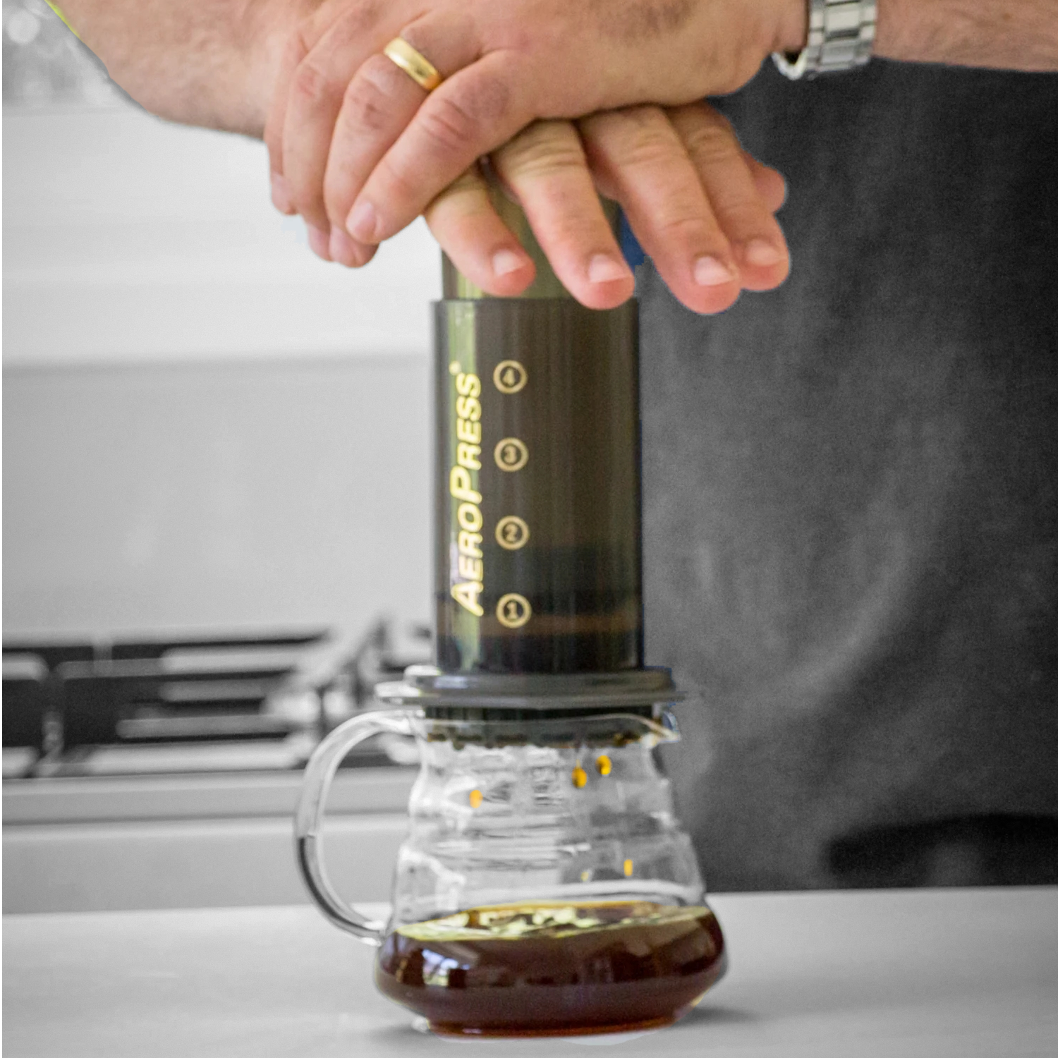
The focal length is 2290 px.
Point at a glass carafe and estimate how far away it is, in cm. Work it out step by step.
Location: (531, 873)
Endpoints: (312, 759), (721, 971)
Span in the image = √((721 − 312)² + (971 − 759)²) = 461 px
True span ≈ 15.0 cm
Depth = focal length × true span ÷ span in the image = 2290 × 15.0 ÷ 461 = 74.5 cm
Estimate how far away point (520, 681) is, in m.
0.709
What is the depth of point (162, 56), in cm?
102.1
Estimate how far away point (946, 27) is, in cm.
89.2
